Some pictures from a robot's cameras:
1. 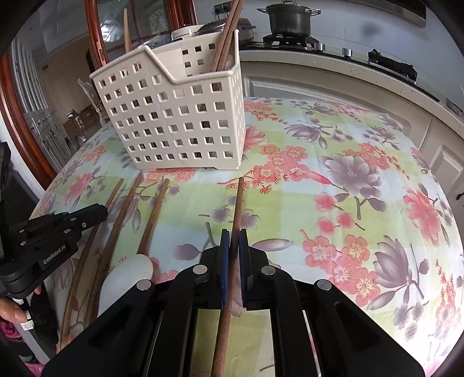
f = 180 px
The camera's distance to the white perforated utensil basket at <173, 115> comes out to 15.2 cm.
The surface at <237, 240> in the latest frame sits 12.7 cm from the camera.
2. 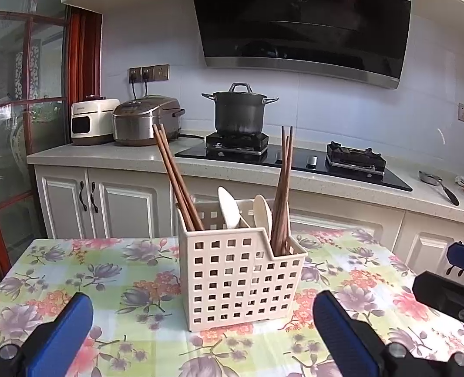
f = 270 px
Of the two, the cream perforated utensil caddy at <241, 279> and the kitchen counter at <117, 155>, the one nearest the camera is the cream perforated utensil caddy.
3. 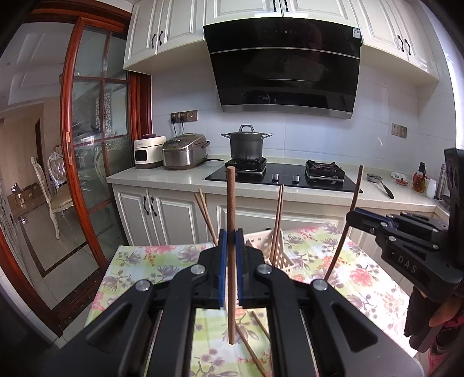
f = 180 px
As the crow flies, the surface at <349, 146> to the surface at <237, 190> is 94.1 cm.
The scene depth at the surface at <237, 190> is 79.0 cm.
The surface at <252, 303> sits 6.8 cm from the camera.
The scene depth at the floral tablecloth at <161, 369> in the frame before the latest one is 24.1 cm.
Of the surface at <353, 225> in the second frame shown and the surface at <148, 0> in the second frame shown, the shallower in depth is the surface at <353, 225> in the second frame shown.
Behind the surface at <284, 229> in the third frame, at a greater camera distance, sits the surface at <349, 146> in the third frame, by 26.3 cm.
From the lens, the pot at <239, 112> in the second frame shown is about 96.0 cm away.
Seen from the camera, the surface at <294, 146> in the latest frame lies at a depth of 120.5 cm.
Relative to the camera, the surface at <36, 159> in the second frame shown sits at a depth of 99.3 cm.
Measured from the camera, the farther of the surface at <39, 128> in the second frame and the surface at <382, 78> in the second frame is the surface at <39, 128> in the second frame.
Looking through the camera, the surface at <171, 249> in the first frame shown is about 14.4 cm away.
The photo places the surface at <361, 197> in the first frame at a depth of 15.3 cm.
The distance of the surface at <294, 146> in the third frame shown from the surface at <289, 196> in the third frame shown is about 62.3 cm.
